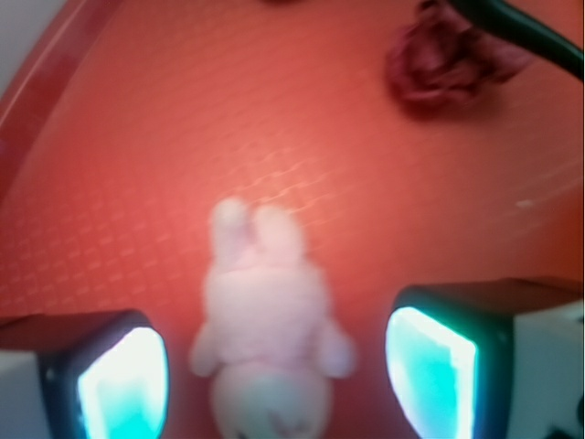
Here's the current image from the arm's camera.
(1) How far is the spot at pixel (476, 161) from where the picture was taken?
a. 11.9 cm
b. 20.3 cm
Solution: a
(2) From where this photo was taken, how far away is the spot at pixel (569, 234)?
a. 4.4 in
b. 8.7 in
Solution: a
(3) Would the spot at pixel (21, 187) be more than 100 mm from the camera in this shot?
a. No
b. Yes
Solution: b
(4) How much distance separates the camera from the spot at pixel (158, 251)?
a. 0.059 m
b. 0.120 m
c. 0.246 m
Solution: b
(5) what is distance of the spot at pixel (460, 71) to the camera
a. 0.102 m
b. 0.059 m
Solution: a
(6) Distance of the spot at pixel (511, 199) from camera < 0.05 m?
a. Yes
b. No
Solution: b
